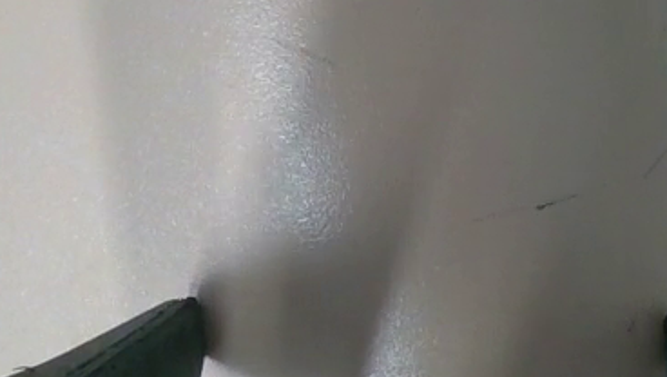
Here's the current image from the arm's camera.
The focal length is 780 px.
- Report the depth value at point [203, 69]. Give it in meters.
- roughly 0.148 metres
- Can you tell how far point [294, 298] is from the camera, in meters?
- roughly 0.149 metres
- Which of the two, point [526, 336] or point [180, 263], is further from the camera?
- point [180, 263]
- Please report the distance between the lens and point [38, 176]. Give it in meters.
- roughly 0.180 metres
